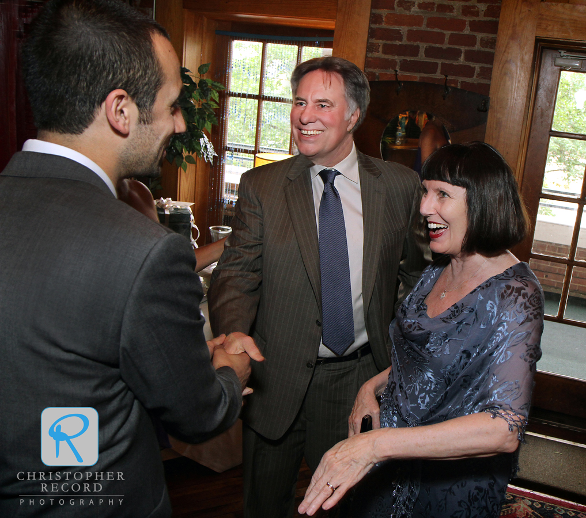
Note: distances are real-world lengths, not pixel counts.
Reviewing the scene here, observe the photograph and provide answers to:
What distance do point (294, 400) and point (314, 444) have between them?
233mm

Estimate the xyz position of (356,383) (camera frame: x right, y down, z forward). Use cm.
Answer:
(25, 48, 191)

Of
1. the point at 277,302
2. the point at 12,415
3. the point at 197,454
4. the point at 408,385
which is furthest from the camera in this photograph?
the point at 197,454

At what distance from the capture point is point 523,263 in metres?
1.46

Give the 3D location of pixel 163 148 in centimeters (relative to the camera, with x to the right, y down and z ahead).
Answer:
(-28, -24, 107)

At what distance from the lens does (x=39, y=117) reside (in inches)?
36.9

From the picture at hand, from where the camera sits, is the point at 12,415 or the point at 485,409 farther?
the point at 485,409

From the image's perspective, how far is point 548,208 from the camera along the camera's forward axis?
11.8ft

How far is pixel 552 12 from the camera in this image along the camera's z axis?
317 cm

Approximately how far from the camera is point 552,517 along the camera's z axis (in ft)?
8.74

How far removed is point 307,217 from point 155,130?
36.1 inches

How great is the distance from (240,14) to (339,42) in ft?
3.69

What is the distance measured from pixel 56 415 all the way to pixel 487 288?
1.12 meters

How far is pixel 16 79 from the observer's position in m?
2.97

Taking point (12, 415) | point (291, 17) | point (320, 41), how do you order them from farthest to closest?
point (320, 41) → point (291, 17) → point (12, 415)

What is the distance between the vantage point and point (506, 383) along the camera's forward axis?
1225 mm

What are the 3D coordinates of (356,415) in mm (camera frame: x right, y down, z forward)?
(211, 522, 1648)

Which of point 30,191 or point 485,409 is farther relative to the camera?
point 485,409

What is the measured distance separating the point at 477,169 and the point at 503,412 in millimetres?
694

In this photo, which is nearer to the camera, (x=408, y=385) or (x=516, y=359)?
(x=516, y=359)

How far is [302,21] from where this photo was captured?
13.1ft

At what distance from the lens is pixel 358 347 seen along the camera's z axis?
6.24ft

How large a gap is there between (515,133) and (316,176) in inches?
77.0
